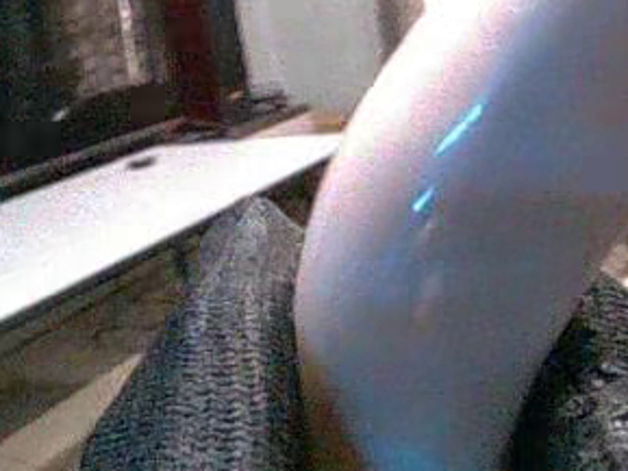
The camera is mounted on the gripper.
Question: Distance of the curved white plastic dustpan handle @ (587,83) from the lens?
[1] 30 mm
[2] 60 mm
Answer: 2

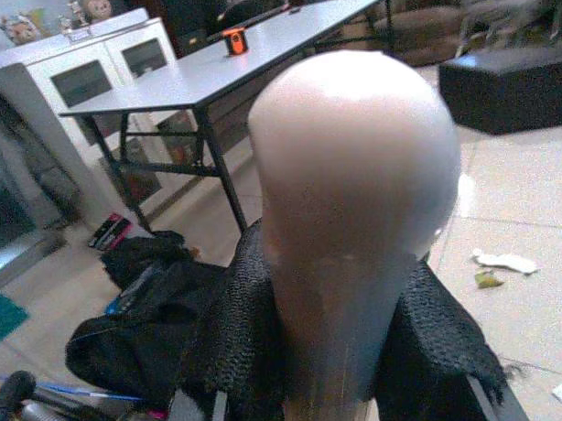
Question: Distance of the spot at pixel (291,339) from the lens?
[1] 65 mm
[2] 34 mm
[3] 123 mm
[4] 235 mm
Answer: 1

